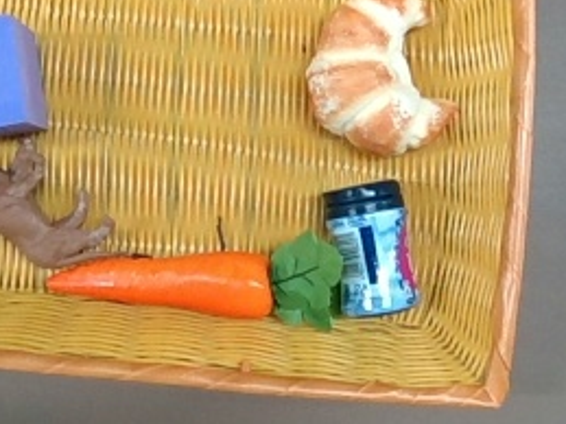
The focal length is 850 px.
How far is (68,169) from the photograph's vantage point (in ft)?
1.801

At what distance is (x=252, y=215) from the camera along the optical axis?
54.8cm

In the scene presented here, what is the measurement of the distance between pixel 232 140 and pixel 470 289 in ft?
0.584

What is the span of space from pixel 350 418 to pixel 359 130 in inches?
7.47

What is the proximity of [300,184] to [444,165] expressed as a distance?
0.306ft

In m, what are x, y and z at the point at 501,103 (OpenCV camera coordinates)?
(0.129, -0.063, 0.497)

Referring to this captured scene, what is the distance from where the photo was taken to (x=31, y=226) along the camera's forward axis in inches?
20.57

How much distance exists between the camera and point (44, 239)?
0.525m

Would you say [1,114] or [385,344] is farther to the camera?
[385,344]

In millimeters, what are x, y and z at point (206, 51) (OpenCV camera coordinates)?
(-49, -102, 548)

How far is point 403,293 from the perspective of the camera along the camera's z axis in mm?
501

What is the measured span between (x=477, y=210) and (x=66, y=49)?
0.914 ft

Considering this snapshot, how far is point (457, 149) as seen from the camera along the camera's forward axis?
533 mm

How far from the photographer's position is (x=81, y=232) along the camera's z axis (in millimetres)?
529

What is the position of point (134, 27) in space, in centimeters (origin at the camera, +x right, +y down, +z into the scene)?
(-9.4, -11.8, 54.7)

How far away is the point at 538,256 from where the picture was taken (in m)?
0.548

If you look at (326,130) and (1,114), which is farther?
(326,130)

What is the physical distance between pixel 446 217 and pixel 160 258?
0.184 m

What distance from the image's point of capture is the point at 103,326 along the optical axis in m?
0.520

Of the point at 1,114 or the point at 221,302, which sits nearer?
the point at 1,114

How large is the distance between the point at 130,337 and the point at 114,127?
0.446ft
